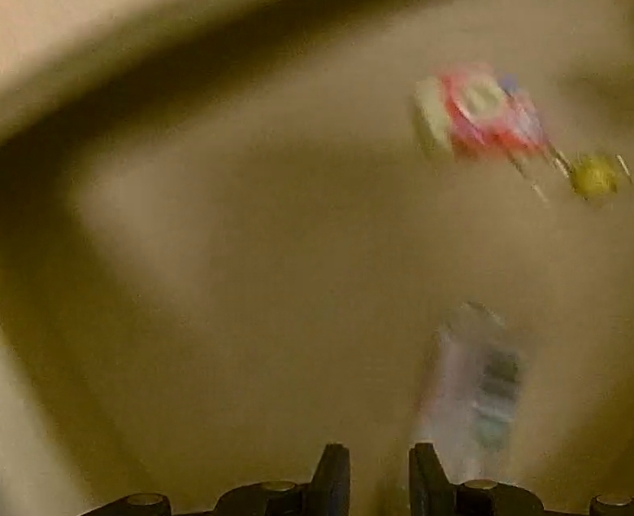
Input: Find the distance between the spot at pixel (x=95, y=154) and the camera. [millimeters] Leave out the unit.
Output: 231
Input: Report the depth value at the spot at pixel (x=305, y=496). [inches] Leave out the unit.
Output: 3.8
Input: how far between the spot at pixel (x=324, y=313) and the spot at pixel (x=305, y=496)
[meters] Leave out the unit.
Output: 0.122
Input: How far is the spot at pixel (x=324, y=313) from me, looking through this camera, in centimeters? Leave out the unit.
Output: 21.6
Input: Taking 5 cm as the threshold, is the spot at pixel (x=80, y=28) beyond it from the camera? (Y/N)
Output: Y
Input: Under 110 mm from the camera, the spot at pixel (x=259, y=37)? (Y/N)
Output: N
